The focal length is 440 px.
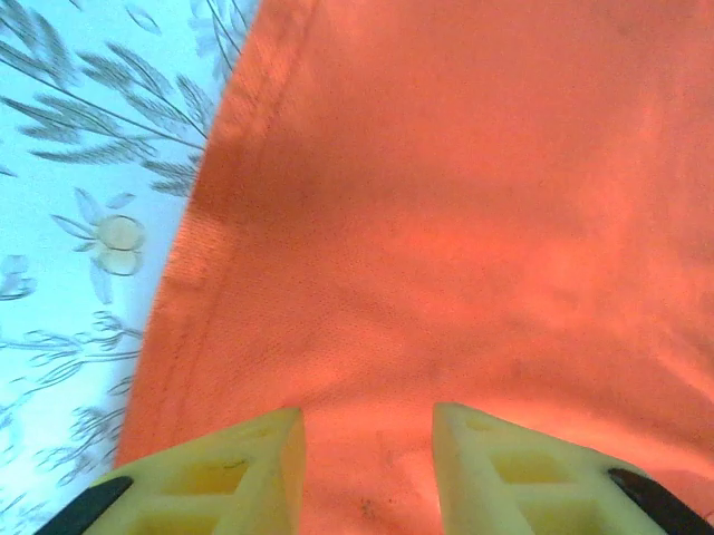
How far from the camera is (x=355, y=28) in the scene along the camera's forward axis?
0.512ft

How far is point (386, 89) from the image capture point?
6.48 inches

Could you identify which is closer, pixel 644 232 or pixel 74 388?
pixel 74 388

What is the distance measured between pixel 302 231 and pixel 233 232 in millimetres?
24

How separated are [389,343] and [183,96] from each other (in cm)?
11.4

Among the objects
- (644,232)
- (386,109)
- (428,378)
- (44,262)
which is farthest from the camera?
(644,232)

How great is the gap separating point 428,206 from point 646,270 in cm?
17.6

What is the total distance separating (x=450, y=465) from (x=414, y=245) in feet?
0.361

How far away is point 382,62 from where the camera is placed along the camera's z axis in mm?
163

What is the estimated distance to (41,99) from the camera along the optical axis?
4.45 inches

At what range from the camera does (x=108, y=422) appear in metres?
0.127

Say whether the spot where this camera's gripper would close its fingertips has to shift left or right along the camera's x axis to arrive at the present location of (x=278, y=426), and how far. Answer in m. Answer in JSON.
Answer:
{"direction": "left", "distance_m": 0.017}

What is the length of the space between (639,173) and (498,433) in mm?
245

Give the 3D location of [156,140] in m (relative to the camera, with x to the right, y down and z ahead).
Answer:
(-0.060, -0.038, 0.127)

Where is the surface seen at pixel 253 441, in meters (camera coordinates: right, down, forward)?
(-0.019, 0.030, 0.075)

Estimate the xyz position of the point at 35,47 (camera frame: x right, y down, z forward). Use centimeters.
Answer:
(-8.4, -5.7, 11.2)

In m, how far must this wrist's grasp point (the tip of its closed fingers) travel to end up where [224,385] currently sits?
0.068

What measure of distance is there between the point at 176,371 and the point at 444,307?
108mm

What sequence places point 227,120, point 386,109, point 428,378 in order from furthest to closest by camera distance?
point 428,378 > point 386,109 > point 227,120

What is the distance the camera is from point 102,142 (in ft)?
0.395

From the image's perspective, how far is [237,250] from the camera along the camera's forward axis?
0.141 meters

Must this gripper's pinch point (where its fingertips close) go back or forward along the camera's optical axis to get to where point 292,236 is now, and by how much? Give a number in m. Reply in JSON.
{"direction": "forward", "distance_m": 0.057}

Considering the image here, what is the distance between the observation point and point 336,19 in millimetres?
152

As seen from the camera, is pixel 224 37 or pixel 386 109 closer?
pixel 224 37

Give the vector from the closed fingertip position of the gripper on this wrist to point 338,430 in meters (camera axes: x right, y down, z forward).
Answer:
(-0.010, 0.028, 0.072)

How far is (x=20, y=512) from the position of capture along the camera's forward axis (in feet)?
0.388

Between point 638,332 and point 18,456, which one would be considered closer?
point 18,456
